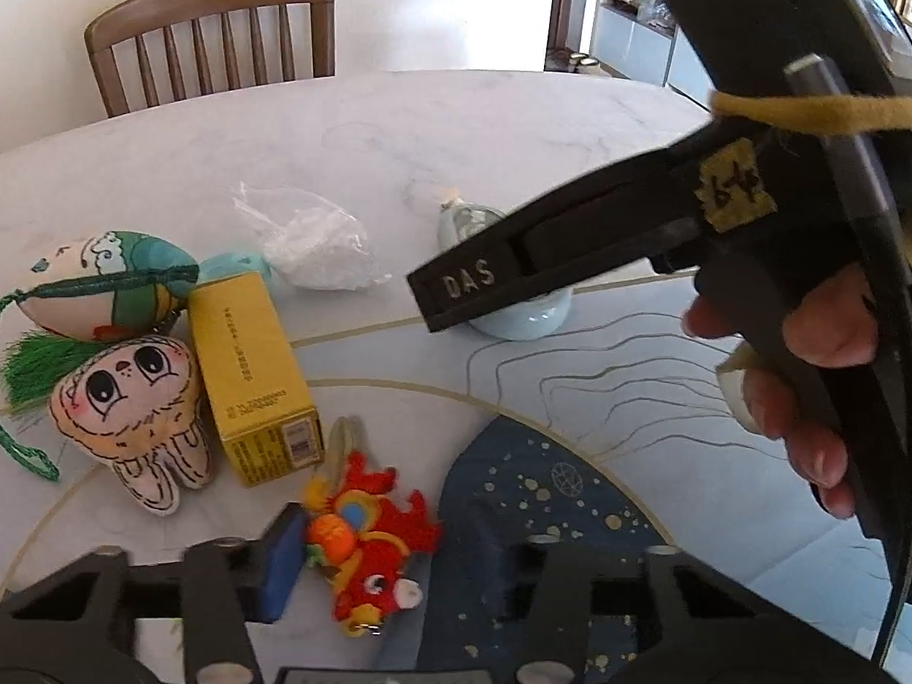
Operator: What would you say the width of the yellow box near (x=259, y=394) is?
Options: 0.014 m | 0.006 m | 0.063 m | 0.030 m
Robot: 0.030 m
